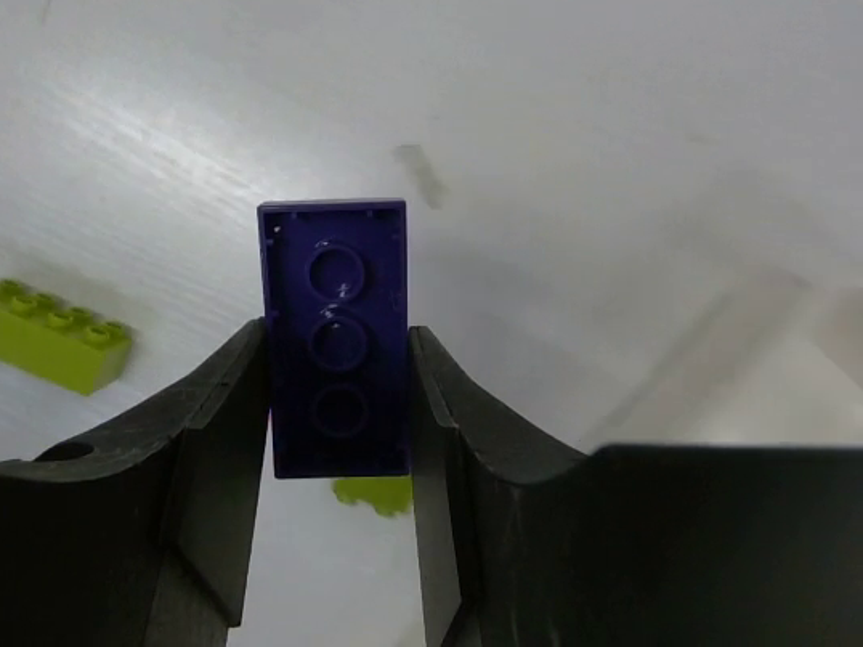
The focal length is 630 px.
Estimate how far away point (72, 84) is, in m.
0.262
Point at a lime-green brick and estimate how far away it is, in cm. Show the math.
Location: (13, 325)
Endpoints: (23, 370), (53, 296)
Span in pixels = √((53 − 23)² + (370 − 296)²) = 80 px
Physical span ≈ 3.3 cm
Distance from the camera = focal length × physical span ÷ span in pixels = 630 × 3.3 ÷ 80 = 26.0 cm
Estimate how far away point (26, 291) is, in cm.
26.6
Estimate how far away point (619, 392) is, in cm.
26.6
